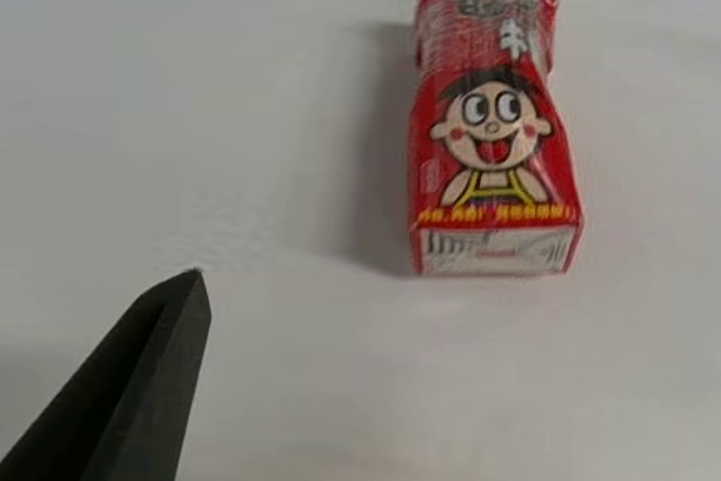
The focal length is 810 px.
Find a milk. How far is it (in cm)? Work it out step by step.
Location: (494, 135)
Endpoints: (409, 135), (565, 130)
Apparent span = √((565 - 409)² + (135 - 130)²) = 156 px
True span ≈ 4.5 cm
Depth = focal length · true span / apparent span = 810 · 4.5 / 156 = 23.4 cm
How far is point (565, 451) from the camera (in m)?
0.254
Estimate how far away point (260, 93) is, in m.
0.281
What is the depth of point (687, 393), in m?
0.258
